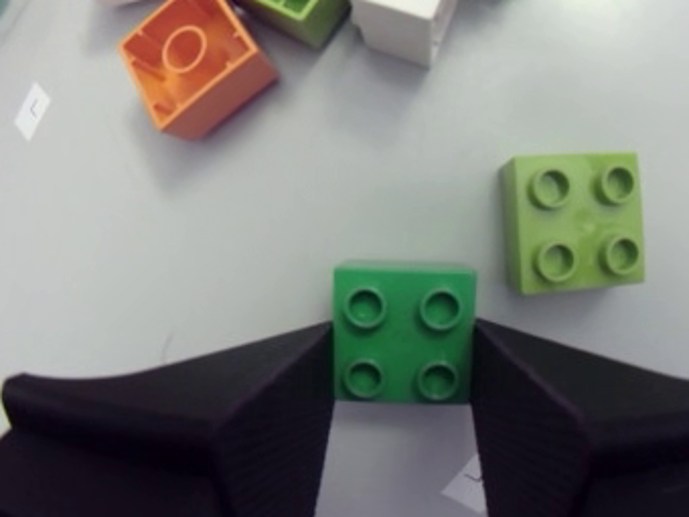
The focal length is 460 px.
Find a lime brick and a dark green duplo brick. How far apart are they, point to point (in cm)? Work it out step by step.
Lime brick: at (574, 222), depth ≈ 9.8 cm
Dark green duplo brick: at (404, 329), depth ≈ 10.2 cm
Gap across the image ≈ 4.5 cm
Depth gap = 10.2 - 9.8 = 0.4 cm
Total distance = sqrt(gap across the image^2 + depth gap^2) = sqrt(4.5^2 + 0.4^2) = 4.5 cm
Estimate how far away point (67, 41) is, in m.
0.129
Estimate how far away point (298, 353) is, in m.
0.076
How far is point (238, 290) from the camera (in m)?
0.121
